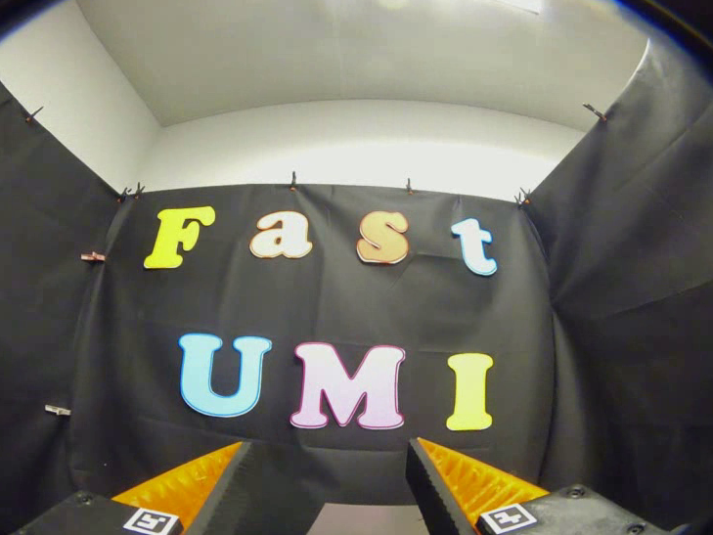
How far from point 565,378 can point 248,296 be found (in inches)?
44.56

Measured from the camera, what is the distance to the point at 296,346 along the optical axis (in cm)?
96.7

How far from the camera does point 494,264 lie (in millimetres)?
1140

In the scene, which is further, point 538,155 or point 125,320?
point 538,155

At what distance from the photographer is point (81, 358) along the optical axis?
0.84 m

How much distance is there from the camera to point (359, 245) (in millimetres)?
1174

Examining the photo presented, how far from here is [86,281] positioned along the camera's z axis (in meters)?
0.99

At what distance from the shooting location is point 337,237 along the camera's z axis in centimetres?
119.5

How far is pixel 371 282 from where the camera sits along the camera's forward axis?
110.2 cm

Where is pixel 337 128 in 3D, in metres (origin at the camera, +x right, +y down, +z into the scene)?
(-0.098, -1.006, 1.836)

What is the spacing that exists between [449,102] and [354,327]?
205.2cm

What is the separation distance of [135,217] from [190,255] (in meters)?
0.45

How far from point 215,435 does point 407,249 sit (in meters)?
0.98

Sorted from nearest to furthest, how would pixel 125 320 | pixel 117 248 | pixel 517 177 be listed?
pixel 125 320 → pixel 117 248 → pixel 517 177

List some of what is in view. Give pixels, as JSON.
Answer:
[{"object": "plain white ceiling", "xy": [363, 52]}]

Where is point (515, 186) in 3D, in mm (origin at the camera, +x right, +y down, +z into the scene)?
(866, -532, 1549)

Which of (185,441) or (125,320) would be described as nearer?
(185,441)

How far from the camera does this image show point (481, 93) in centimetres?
189.1
